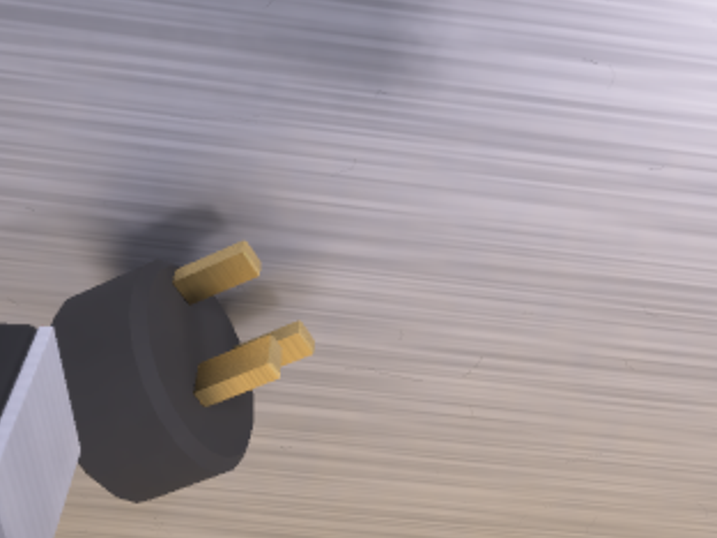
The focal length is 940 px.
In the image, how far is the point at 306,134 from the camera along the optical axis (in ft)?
0.580

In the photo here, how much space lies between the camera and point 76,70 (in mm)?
168

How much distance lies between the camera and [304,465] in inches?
9.05

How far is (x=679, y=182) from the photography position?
18.4 centimetres

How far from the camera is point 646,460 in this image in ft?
0.756

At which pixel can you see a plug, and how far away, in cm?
(166,373), 16.5 cm

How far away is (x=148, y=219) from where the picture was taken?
0.615 ft
